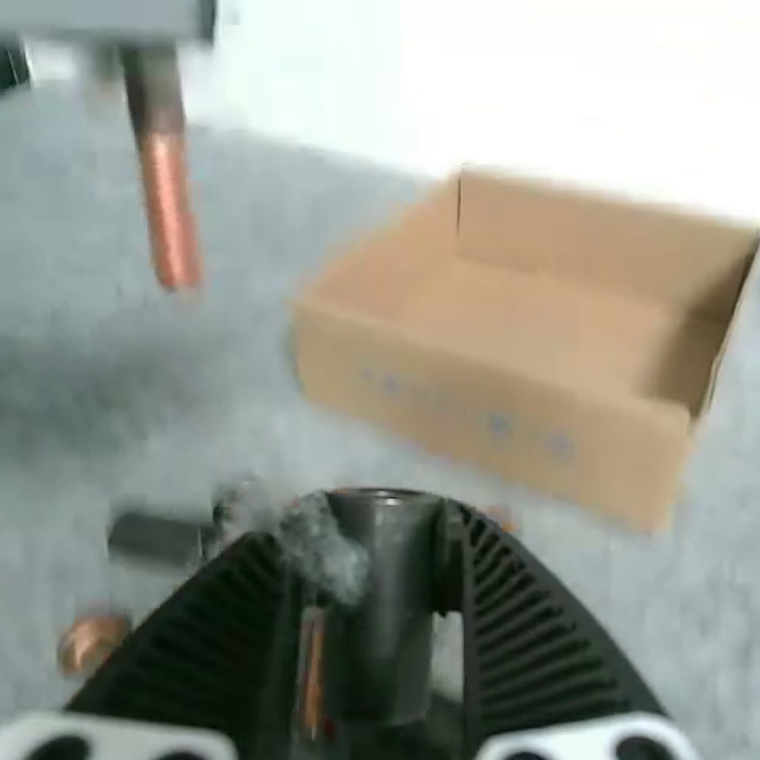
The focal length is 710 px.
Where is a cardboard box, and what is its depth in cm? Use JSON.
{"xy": [532, 328], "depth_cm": 33.5}
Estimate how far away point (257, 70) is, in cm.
52.1
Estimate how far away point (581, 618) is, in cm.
9.5
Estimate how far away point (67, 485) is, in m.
0.262
